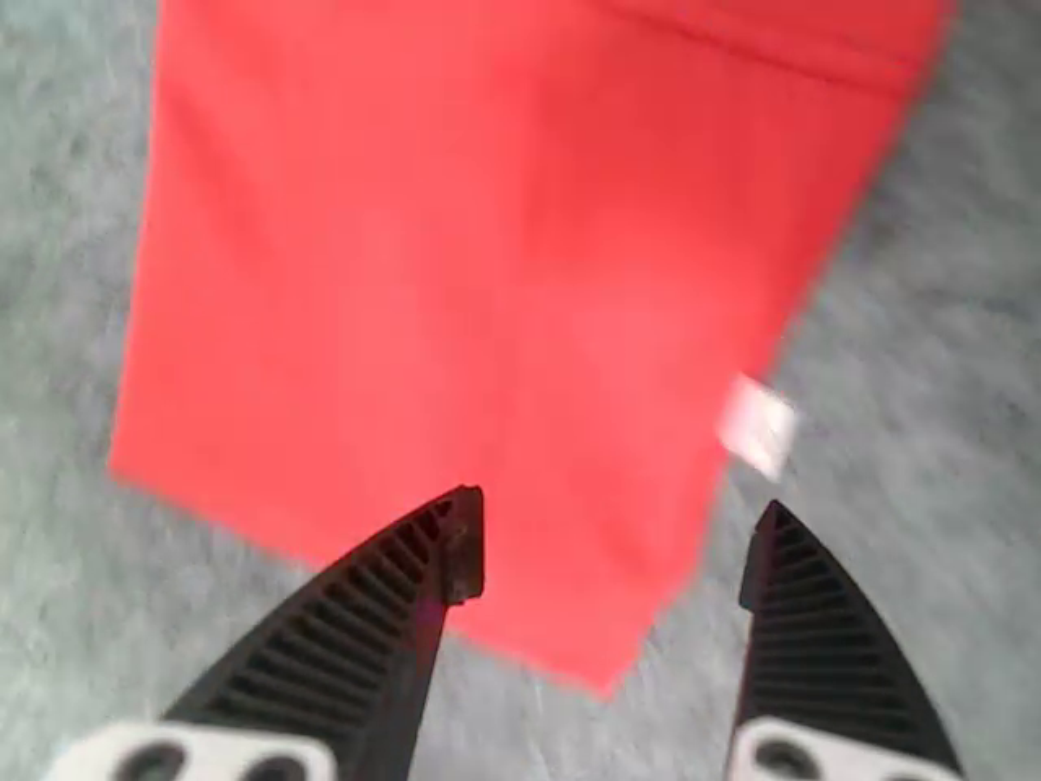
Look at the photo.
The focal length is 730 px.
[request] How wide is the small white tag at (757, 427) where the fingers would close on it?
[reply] 0.7 in
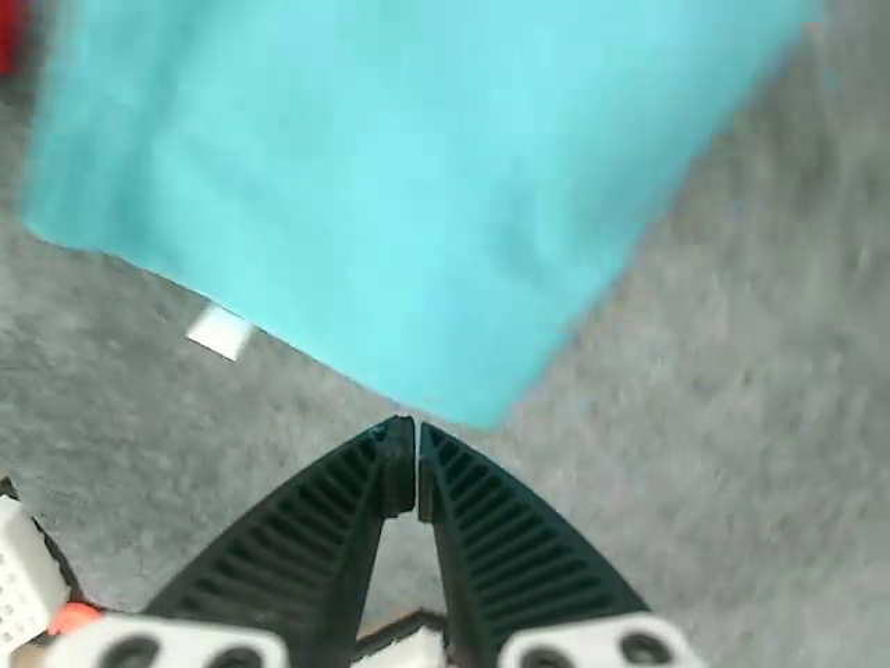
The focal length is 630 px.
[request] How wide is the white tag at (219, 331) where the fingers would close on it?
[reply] 0.7 in
